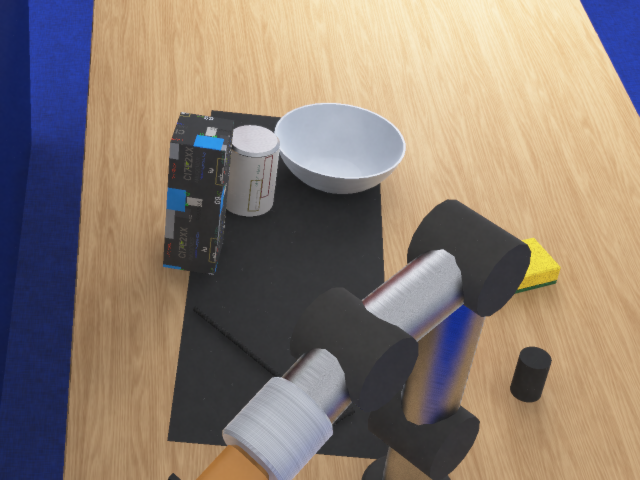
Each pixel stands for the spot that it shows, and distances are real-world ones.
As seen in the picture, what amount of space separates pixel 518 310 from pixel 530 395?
0.563ft

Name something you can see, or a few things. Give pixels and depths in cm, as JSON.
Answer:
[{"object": "can", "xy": [252, 171], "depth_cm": 180.0}, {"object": "cylinder", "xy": [530, 374], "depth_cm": 160.3}]

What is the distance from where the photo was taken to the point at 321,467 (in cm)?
150.9

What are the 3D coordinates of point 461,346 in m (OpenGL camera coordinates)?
(0.137, -0.103, -1.291)

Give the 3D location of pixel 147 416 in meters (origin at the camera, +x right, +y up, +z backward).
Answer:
(-0.199, -0.204, -1.539)

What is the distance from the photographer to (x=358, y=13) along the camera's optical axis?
2350mm

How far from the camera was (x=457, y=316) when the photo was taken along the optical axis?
1.266m

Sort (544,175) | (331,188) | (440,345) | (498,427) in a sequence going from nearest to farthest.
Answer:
(440,345), (498,427), (331,188), (544,175)

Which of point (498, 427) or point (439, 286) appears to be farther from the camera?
point (498, 427)

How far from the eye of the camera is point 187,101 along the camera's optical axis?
2.065m

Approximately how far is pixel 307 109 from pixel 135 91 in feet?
0.940

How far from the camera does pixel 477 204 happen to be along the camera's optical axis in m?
1.942

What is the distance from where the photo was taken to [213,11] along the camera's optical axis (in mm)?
2295

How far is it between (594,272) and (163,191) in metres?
0.614

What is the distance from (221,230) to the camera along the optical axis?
1.748 m

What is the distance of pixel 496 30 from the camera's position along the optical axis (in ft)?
7.745

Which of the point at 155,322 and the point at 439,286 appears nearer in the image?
the point at 439,286

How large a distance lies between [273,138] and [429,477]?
595 mm
